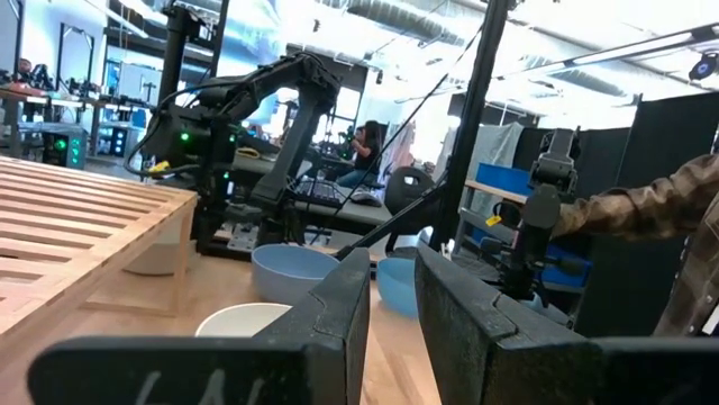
does the spot at (372, 289) sit further than 100 centimeters away from the lens
Yes or no?
no
Please report the distance between the lens and the spot at (628, 70). Use a full sentence.
The distance from the camera to the spot at (628, 70) comes out to 425.5 centimeters.
Where along the depth axis is the spot at (526, 110), counting from the camera? Use a full sentence.
From the viewpoint of this photo, the spot at (526, 110) is 481.8 centimeters away.
Distance, the spot at (444, 335) to the spot at (526, 110)? Use a full sentence.
A straight line from the spot at (444, 335) to the spot at (526, 110) would be 536.5 centimeters long.
camera to the spot at (452, 154) distance pls
Use a full sentence.
The z-distance from the camera to the spot at (452, 154) is 77.1 centimeters.
Which is nearer to us in this shot, the spot at (444, 335) or the spot at (348, 203)? Use a full sentence.
Between the spot at (348, 203) and the spot at (444, 335), the nearer to the camera turns out to be the spot at (444, 335).
